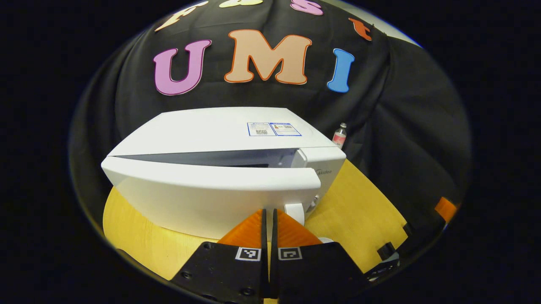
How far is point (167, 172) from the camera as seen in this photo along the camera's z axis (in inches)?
4.27

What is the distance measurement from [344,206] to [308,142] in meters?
0.317

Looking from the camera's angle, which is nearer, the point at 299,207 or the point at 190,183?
the point at 190,183

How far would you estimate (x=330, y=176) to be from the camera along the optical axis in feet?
0.629

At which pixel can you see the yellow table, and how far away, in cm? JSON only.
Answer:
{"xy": [359, 211], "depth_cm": 33.0}

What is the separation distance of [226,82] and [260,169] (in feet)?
1.649

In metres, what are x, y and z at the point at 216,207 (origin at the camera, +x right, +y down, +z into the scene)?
(-0.060, 0.067, 0.132)

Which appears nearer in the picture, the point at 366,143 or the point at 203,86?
the point at 203,86

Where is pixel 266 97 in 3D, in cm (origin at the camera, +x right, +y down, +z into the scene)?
(-1.8, -26.8, 51.2)

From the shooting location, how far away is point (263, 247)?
7.3cm

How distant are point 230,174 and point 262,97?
484mm

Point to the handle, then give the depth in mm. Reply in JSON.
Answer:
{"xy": [294, 212], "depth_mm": 133}

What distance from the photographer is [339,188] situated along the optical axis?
1.379 feet

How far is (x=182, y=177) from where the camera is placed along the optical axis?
108 millimetres

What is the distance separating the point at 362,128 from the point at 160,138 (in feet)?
3.056

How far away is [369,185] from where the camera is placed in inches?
16.90

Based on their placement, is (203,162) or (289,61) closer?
(203,162)

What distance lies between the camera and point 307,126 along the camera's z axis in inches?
9.82

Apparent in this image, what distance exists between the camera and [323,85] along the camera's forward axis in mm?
508

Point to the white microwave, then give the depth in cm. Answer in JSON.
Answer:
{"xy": [211, 131], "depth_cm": 19.4}
